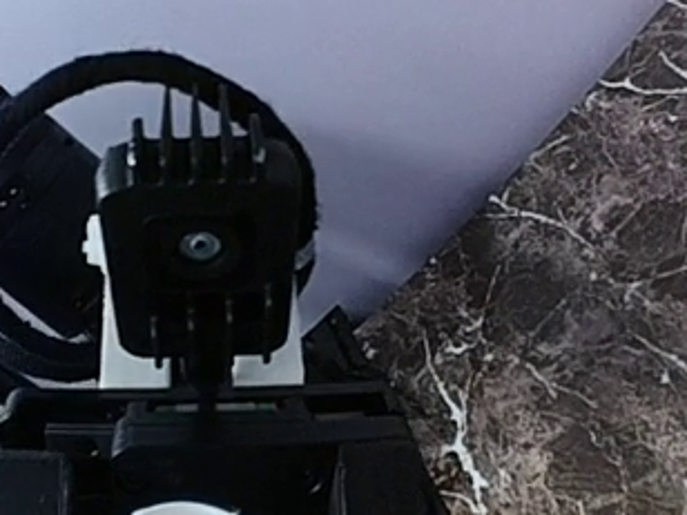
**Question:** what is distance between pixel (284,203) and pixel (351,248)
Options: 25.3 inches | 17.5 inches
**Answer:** 25.3 inches

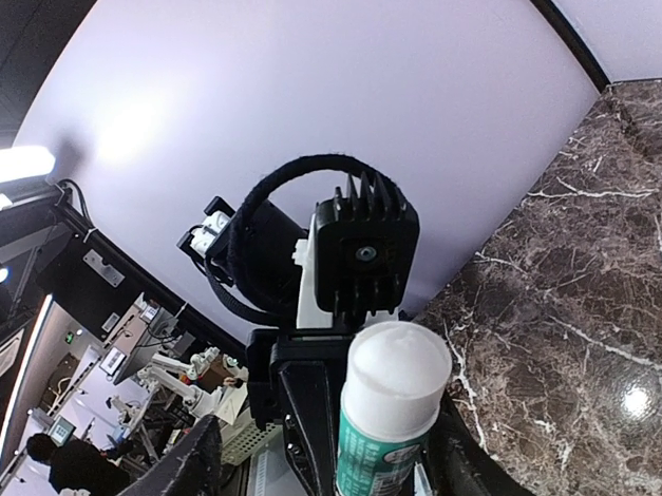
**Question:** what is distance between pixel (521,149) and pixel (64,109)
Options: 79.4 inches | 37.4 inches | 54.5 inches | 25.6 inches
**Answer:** 37.4 inches

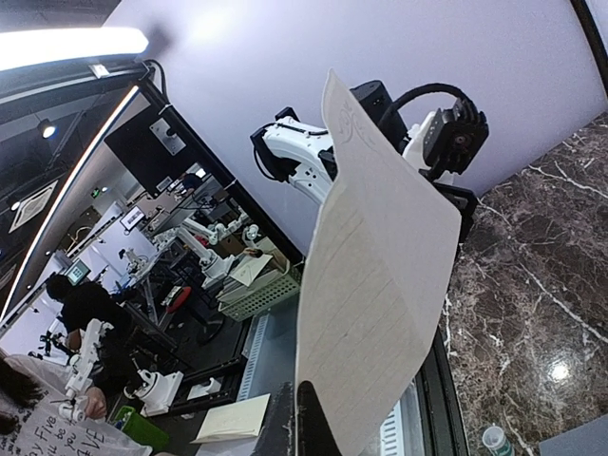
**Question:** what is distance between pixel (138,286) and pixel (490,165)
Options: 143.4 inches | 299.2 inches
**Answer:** 143.4 inches

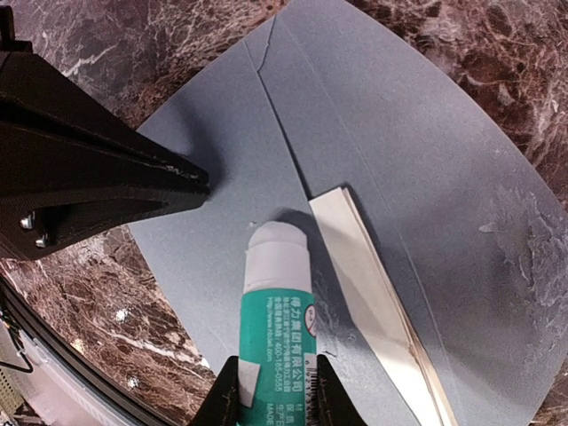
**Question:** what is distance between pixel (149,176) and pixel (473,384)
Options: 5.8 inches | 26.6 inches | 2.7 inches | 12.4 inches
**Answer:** 5.8 inches

